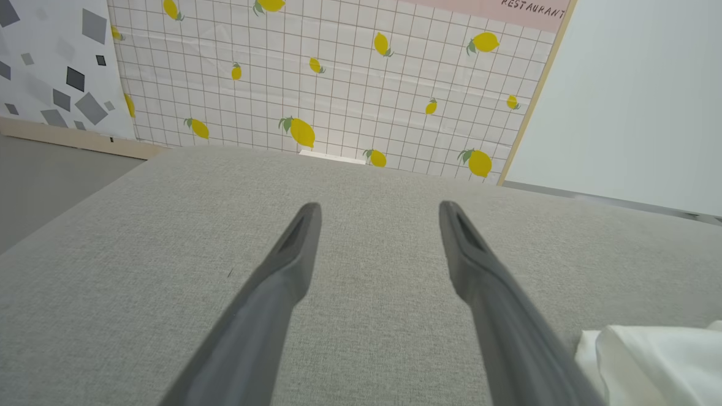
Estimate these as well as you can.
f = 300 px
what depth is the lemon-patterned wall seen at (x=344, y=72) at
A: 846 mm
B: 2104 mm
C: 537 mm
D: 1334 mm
A
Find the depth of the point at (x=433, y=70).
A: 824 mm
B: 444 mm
A
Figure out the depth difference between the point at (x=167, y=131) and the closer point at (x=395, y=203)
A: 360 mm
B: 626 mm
B
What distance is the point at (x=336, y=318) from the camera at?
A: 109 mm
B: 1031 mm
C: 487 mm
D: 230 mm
D
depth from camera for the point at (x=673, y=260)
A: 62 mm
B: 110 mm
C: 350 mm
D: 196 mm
C
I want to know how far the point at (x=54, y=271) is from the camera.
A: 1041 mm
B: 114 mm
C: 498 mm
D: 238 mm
D
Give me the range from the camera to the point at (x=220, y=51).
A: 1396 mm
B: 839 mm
B
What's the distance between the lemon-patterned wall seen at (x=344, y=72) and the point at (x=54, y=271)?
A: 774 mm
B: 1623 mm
A
